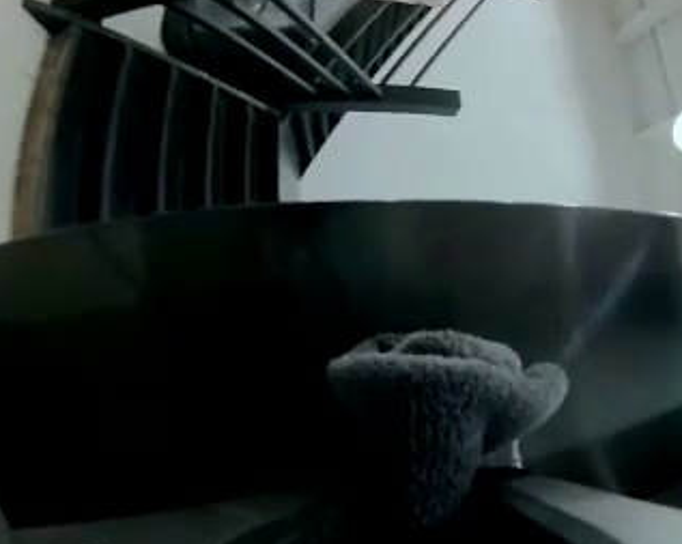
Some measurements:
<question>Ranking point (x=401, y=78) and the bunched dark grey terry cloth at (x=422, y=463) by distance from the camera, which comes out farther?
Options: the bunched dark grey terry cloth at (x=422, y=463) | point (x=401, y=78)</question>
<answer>point (x=401, y=78)</answer>
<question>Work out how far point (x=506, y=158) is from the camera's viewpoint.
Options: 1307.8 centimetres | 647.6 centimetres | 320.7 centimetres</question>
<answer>320.7 centimetres</answer>
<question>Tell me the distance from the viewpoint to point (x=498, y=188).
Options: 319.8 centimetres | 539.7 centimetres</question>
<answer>319.8 centimetres</answer>
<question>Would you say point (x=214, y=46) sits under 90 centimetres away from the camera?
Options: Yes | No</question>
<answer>No</answer>
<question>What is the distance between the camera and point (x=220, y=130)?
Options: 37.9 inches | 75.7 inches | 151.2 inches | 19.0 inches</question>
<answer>75.7 inches</answer>
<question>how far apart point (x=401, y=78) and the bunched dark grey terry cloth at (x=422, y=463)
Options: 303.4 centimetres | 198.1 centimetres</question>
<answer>303.4 centimetres</answer>
